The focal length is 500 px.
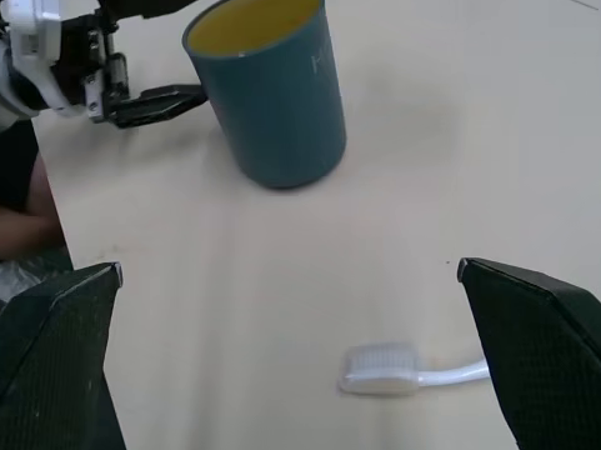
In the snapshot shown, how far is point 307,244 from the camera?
11.46 inches

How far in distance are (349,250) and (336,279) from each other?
0.019 metres

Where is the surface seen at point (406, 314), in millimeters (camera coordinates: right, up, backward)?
(51, -43, -241)

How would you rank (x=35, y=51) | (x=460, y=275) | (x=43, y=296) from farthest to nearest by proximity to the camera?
(x=35, y=51) > (x=460, y=275) > (x=43, y=296)

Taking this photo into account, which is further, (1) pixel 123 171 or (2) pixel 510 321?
(1) pixel 123 171

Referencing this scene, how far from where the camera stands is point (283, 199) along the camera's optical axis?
320 millimetres

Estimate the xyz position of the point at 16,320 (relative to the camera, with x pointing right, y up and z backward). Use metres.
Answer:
(-0.040, -0.014, -0.068)

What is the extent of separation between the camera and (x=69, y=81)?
33.6 centimetres

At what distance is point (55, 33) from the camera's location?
0.928 feet

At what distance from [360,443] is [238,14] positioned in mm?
242

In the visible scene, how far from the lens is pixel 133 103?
0.343m

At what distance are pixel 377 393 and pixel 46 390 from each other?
17.6 cm

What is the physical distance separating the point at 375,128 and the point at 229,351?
0.573 feet

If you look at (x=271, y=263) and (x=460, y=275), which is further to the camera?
(x=271, y=263)

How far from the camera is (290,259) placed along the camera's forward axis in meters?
0.287

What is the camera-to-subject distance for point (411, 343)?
0.754 feet

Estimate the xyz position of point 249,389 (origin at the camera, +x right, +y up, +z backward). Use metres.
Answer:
(-0.025, -0.081, -0.241)

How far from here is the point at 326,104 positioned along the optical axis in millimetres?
281

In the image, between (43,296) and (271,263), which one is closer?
(43,296)

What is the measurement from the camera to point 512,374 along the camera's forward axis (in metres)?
0.085

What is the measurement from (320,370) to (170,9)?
0.901 ft

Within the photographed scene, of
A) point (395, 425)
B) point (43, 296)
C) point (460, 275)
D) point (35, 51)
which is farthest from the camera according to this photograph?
point (35, 51)

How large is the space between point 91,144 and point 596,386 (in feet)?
1.430
